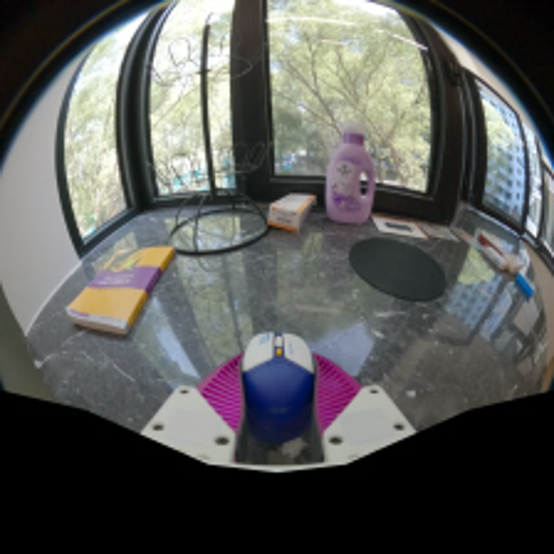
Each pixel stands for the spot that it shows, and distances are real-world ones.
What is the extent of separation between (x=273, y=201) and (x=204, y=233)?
252mm

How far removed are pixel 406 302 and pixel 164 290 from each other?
400 millimetres

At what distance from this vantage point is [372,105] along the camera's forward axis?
0.45 metres

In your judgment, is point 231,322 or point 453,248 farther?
point 453,248

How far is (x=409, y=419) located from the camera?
0.505 ft

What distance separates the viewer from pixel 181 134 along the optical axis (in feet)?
1.92

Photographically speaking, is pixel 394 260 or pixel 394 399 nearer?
pixel 394 399

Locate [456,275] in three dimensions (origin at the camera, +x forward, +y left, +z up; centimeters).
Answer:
(34.7, -38.9, 0.1)

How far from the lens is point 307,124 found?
0.53 meters

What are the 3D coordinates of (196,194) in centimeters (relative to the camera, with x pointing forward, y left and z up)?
(68.3, 28.2, 28.7)

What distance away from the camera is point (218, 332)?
10.46 inches

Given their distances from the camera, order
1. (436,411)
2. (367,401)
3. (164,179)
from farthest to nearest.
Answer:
(164,179) → (436,411) → (367,401)

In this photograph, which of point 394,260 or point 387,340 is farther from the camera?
point 394,260

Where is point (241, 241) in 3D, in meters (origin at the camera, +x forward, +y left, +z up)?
(0.464, 0.079, 0.077)

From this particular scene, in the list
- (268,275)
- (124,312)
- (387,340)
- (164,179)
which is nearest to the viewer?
(387,340)

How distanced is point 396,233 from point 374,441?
1.788ft

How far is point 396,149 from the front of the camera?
523 millimetres

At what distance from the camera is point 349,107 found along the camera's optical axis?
472 millimetres

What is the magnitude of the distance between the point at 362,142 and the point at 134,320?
591 millimetres

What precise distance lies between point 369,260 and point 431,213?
1.387 feet

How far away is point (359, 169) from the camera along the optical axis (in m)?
0.45

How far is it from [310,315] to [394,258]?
24.2 centimetres

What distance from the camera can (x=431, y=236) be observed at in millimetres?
497
